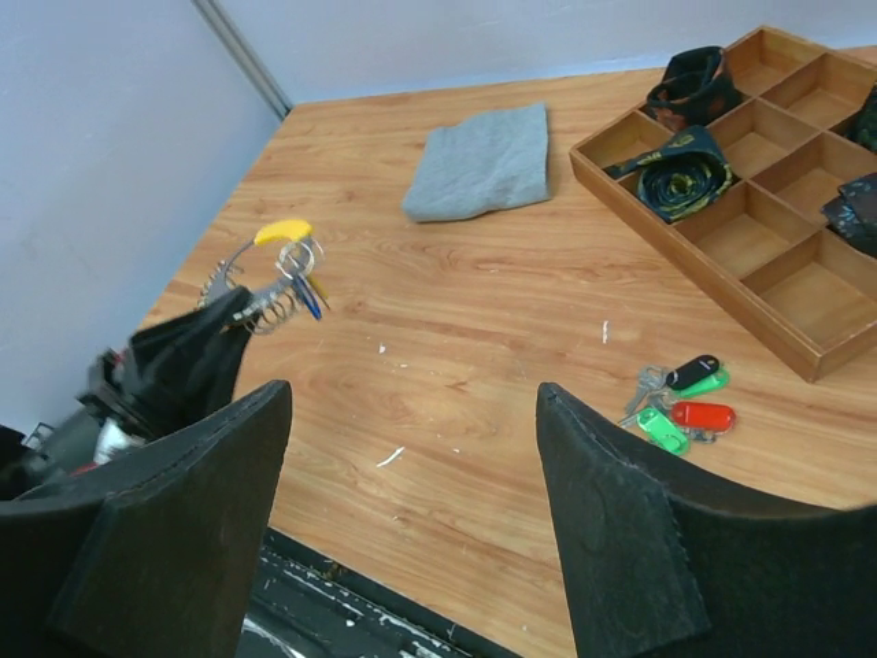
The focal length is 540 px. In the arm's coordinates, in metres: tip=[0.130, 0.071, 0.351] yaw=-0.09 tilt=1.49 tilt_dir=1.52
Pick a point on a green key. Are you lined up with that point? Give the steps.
Green key: at (677, 439)
Spot straight below the gripper: (594, 588)
Offset right in the picture ≈ 0.086 m
Offset up in the picture ≈ 0.106 m
Picture right, in the arm's axes = (cos(yaw), sin(yaw)) = (cos(-0.09), sin(-0.09)) = (0.996, -0.090)
Picture up, in the arm's axes = (-sin(yaw), cos(yaw)) = (0.090, 0.996)
Move = offset right × picture right + offset up × picture up = 0.086 × (0.996, -0.090) + 0.106 × (0.090, 0.996) = (0.095, 0.098) m
New position = tip + move = (0.130, 0.071) + (0.095, 0.098) = (0.225, 0.169) m
Length of the move = √(0.095² + 0.098²) = 0.136 m
Lined up (within 0.02 m)? 0.136 ≥ 0.02, so no
